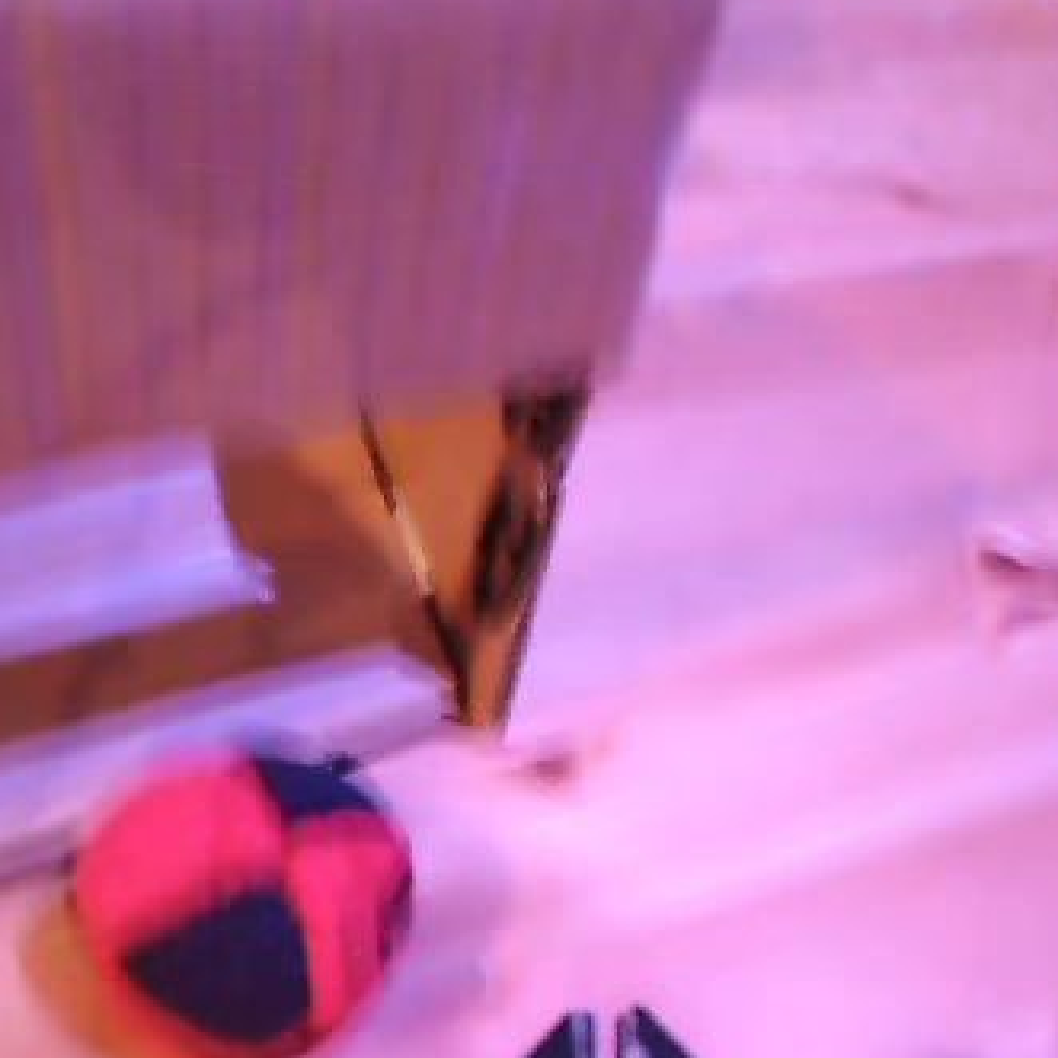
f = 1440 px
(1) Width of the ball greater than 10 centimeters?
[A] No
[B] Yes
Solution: A
